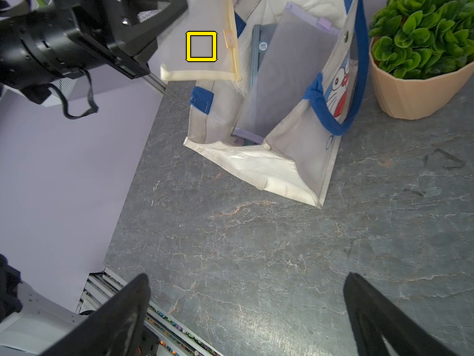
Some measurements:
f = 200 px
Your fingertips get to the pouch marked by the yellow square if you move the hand 0.05 m left, 0.11 m up and 0.19 m forward.
